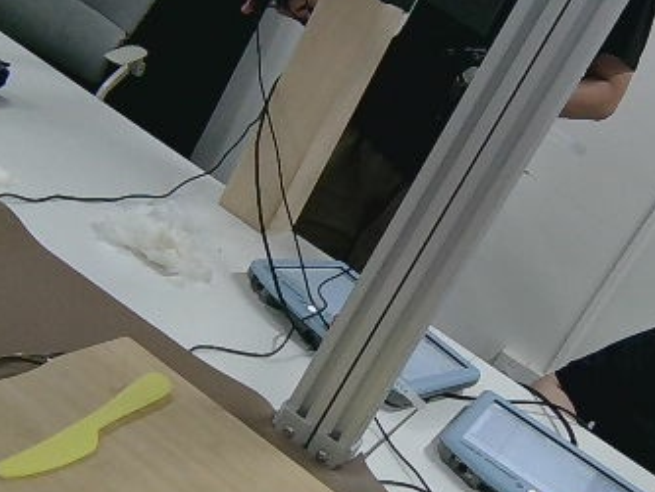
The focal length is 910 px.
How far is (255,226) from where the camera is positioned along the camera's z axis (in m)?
1.422

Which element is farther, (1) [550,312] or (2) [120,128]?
(1) [550,312]

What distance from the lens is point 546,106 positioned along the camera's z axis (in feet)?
2.005

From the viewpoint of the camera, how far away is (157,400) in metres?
0.653

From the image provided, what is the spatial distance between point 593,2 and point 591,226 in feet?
6.509

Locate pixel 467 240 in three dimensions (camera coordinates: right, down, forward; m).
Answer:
(0.100, -0.004, 0.643)

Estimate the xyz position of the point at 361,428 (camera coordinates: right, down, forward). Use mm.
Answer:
(26, 141, 695)

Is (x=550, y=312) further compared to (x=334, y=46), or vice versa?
(x=550, y=312)

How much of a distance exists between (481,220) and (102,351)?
294mm

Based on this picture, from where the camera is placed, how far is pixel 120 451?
0.591 metres

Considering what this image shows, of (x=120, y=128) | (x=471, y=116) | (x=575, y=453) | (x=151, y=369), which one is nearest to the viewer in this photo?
(x=471, y=116)

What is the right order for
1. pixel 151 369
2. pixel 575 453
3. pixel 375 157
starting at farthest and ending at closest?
pixel 375 157, pixel 575 453, pixel 151 369

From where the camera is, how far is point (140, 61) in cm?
259.2

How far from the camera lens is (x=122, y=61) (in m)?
2.527

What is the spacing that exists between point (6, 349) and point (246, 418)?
178 mm

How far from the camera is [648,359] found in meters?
1.541

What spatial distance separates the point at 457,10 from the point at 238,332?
540 mm

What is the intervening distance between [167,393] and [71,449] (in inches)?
4.17

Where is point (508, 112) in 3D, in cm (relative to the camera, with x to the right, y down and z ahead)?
(12.5, -9.2, 62.0)

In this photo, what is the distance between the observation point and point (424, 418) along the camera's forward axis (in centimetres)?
111.7

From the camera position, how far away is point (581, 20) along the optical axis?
59.4 cm

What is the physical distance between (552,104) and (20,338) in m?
0.417

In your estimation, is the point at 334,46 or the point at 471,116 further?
the point at 334,46
